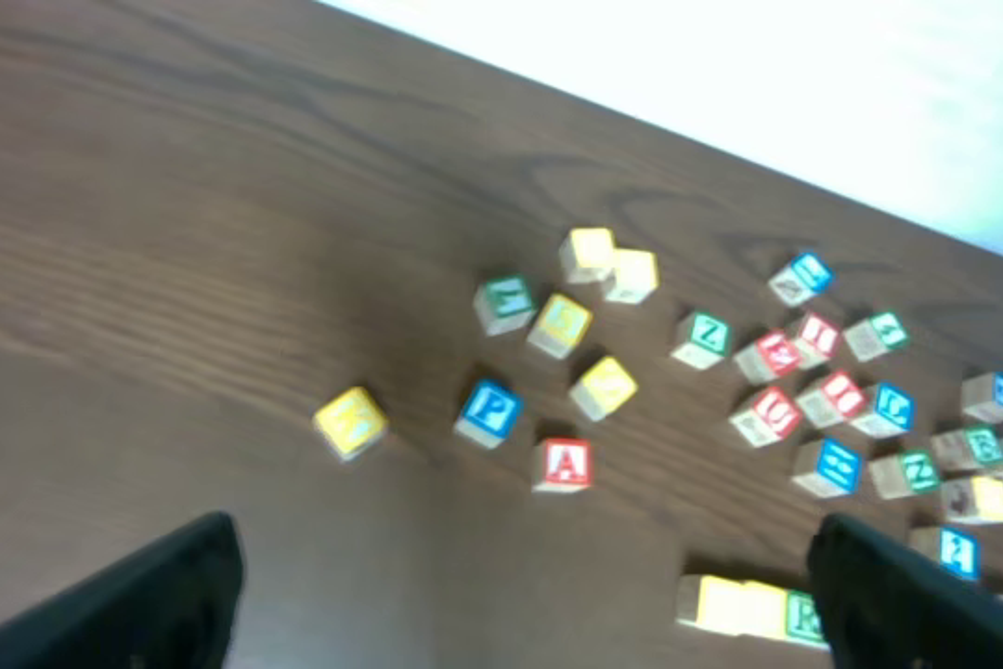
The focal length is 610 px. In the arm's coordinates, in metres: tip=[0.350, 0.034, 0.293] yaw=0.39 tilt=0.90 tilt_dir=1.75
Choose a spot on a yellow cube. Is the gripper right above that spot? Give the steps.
Yellow cube: at (350, 420)
Going straight down, the gripper lands at: (386, 585)
Offset right in the picture ~ -0.032 m
Offset up in the picture ~ 0.090 m
Picture right, in the arm's axes = (cos(yaw), sin(yaw)) = (cos(0.39), sin(0.39)) = (0.925, 0.380)
Picture up, in the arm's axes = (-sin(yaw), cos(yaw)) = (-0.380, 0.925)
Move = offset right * picture right + offset up * picture up = -0.032 * (0.925, 0.380) + 0.090 * (-0.380, 0.925) = (-0.064, 0.071) m
Target = tip + move = (0.350, 0.034) + (-0.064, 0.071) = (0.286, 0.105) m
Length of the move = sqrt((-0.064)**2 + 0.071**2) = 0.096 m
Lined up (within 0.02 m)? 0.096 >= 0.02, so no
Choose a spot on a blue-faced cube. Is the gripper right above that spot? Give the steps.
Blue-faced cube: at (493, 407)
Going straight down, the gripper lands at: (386, 585)
Offset right in the picture ~ 0.054 m
Offset up in the picture ~ 0.105 m
Picture right, in the arm's axes = (cos(yaw), sin(yaw)) = (cos(0.39), sin(0.39)) = (0.925, 0.380)
Picture up, in the arm's axes = (-sin(yaw), cos(yaw)) = (-0.380, 0.925)
Move = offset right * picture right + offset up * picture up = 0.054 * (0.925, 0.380) + 0.105 * (-0.380, 0.925) = (0.010, 0.118) m
Target = tip + move = (0.350, 0.034) + (0.010, 0.118) = (0.360, 0.152) m
Length of the move = sqrt(0.010**2 + 0.118**2) = 0.118 m
Lined up (within 0.02 m)? 0.118 >= 0.02, so no
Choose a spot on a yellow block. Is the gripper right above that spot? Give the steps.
Yellow block: at (610, 383)
Going straight down, the gripper lands at: (386, 585)
Offset right in the picture ~ 0.135 m
Offset up in the picture ~ 0.129 m
Picture right, in the arm's axes = (cos(yaw), sin(yaw)) = (cos(0.39), sin(0.39)) = (0.925, 0.380)
Picture up, in the arm's axes = (-sin(yaw), cos(yaw)) = (-0.380, 0.925)
Move = offset right * picture right + offset up * picture up = 0.135 * (0.925, 0.380) + 0.129 * (-0.380, 0.925) = (0.076, 0.171) m
Target = tip + move = (0.350, 0.034) + (0.076, 0.171) = (0.426, 0.205) m
Length of the move = sqrt(0.076**2 + 0.171**2) = 0.187 m
Lined up (within 0.02 m)? 0.187 >= 0.02, so no
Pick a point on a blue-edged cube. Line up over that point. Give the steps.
Blue-edged cube: at (827, 467)
Going straight down, the gripper lands at: (386, 585)
Offset right in the picture ~ 0.301 m
Offset up in the picture ~ 0.082 m
Picture right, in the arm's axes = (cos(yaw), sin(yaw)) = (cos(0.39), sin(0.39)) = (0.925, 0.380)
Picture up, in the arm's axes = (-sin(yaw), cos(yaw)) = (-0.380, 0.925)
Move = offset right * picture right + offset up * picture up = 0.301 * (0.925, 0.380) + 0.082 * (-0.380, 0.925) = (0.247, 0.190) m
Target = tip + move = (0.350, 0.034) + (0.247, 0.190) = (0.597, 0.224) m
Length of the move = sqrt(0.247**2 + 0.190**2) = 0.312 m
Lined up already (within 0.02 m)? 0.312 >= 0.02, so no
